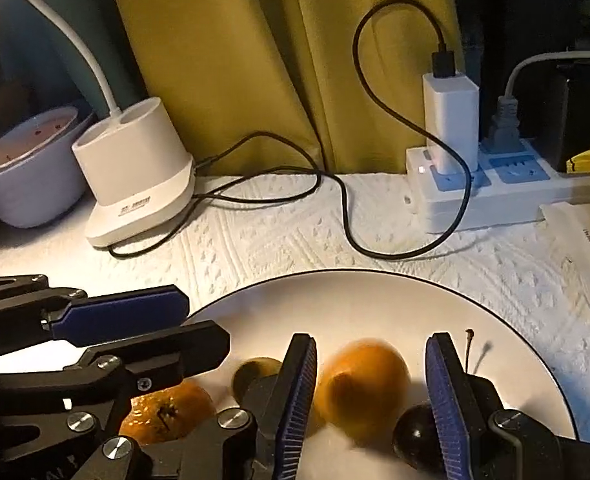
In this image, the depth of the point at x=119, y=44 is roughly 30cm.
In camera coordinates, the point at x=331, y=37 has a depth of 24cm.
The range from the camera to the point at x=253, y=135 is 33cm.
